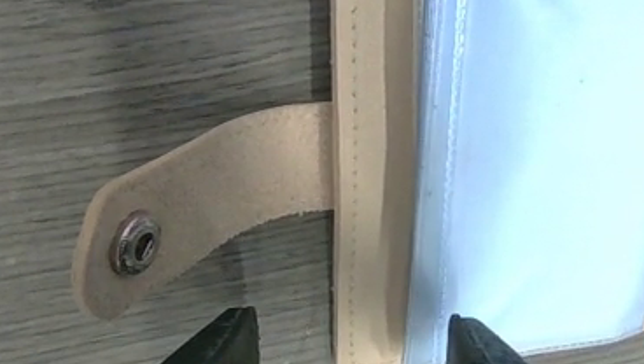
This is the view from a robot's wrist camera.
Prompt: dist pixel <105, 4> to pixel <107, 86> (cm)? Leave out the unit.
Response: 1.4

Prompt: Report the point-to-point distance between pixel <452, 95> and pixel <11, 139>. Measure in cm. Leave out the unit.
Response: 7.7

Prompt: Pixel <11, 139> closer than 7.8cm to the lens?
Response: nope

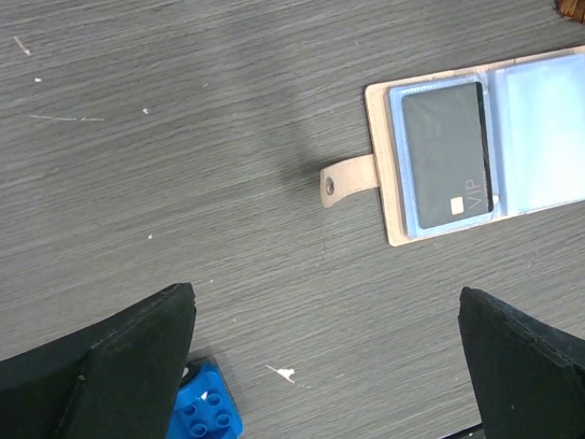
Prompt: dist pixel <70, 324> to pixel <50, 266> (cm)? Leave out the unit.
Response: 3.8

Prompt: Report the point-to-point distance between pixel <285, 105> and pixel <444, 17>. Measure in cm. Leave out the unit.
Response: 11.3

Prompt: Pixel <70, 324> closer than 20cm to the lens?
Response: nope

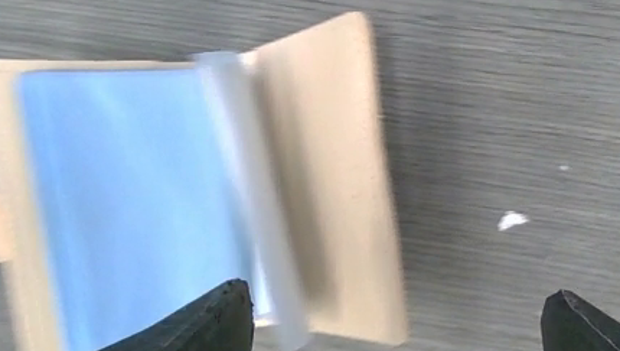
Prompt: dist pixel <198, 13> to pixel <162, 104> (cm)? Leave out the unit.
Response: 4.4

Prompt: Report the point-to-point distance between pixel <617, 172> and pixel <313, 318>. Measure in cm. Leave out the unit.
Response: 12.2

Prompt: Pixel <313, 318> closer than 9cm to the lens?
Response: nope

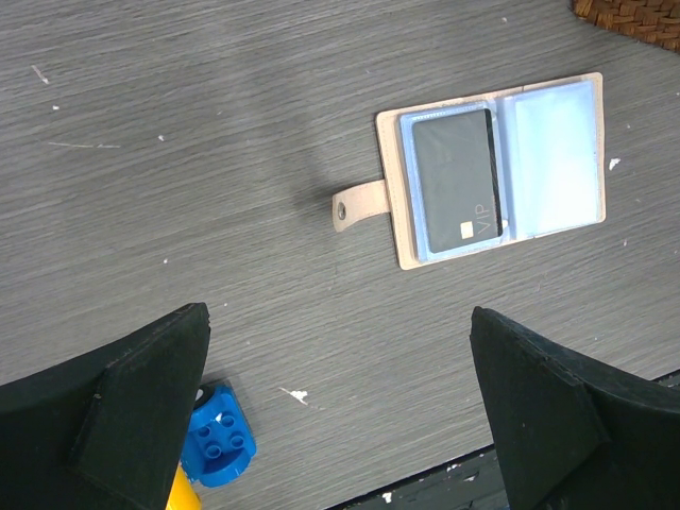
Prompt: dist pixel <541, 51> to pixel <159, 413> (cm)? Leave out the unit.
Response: 31.1

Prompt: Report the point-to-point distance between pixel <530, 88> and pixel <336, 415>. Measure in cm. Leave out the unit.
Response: 26.0

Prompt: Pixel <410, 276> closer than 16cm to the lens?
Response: nope

